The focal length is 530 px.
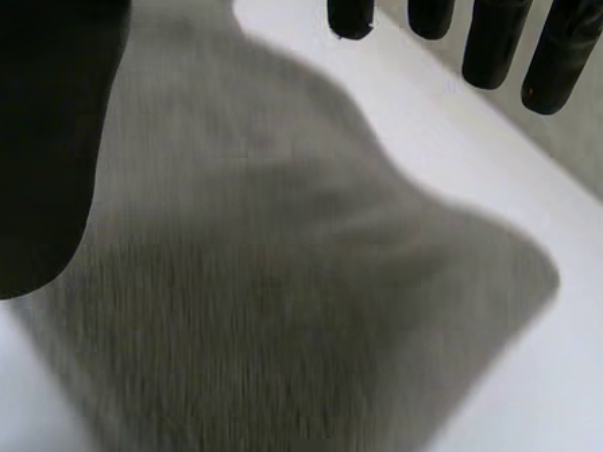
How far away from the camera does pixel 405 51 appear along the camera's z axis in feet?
2.068

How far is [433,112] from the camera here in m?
0.538

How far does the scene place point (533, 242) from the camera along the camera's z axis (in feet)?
1.509

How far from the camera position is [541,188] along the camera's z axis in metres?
0.536

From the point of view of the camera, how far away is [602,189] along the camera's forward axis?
0.591 m

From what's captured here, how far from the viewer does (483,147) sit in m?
0.540

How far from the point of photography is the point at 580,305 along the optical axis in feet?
1.424

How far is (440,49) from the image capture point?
684mm

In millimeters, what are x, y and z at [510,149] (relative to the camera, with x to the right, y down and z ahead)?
(230, -85, 572)

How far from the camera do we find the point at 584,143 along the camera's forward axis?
1.952 feet
